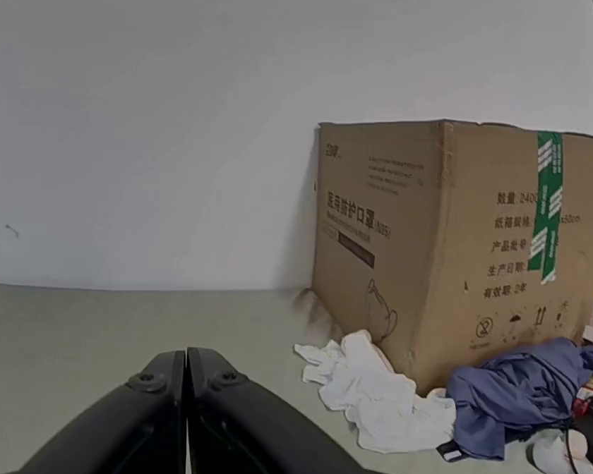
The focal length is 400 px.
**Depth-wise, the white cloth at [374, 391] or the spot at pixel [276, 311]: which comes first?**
the white cloth at [374, 391]

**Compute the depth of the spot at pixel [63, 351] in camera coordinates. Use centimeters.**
72.8 cm

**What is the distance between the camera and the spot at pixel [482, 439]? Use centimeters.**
57.5 cm

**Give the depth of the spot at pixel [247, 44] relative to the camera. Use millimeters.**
1040 mm

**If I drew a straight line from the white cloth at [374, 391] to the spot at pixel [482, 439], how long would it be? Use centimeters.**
20.7 cm

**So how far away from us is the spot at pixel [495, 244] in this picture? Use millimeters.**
663 mm

